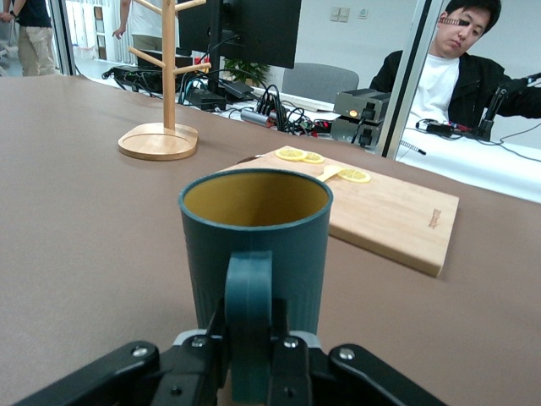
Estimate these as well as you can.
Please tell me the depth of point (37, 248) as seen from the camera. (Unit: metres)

0.316 metres

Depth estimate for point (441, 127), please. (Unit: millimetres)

1157 millimetres

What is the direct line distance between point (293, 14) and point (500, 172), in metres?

0.746 metres

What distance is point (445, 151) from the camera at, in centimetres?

93.5 centimetres

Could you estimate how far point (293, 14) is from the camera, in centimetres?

101.2 centimetres

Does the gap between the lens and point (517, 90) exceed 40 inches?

yes

